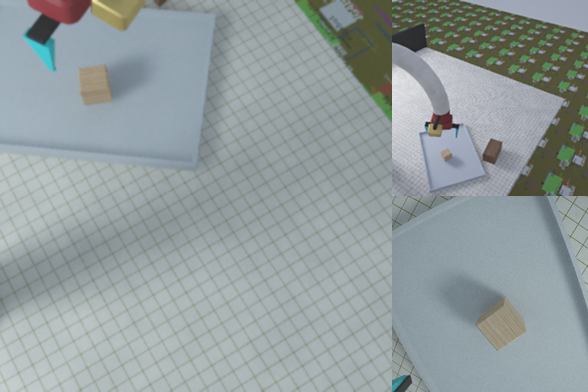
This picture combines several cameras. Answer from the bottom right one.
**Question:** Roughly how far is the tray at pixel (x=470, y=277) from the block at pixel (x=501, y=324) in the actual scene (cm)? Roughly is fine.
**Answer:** About 6 cm, straight-line.

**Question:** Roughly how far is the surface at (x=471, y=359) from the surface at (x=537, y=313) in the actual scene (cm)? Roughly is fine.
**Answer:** About 9 cm, straight-line.

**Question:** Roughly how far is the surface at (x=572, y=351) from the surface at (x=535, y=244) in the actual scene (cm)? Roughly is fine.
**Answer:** About 13 cm, straight-line.

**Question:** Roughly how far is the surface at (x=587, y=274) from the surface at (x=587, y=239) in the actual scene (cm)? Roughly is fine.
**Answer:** About 4 cm, straight-line.

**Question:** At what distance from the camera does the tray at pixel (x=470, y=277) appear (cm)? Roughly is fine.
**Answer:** Around 22 cm.

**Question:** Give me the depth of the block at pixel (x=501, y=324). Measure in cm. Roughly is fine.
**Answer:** That's 19 cm.

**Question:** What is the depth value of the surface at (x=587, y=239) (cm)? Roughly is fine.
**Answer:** 20 cm or so.

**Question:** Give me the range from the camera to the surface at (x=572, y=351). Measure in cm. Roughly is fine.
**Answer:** It's about 23 cm away.

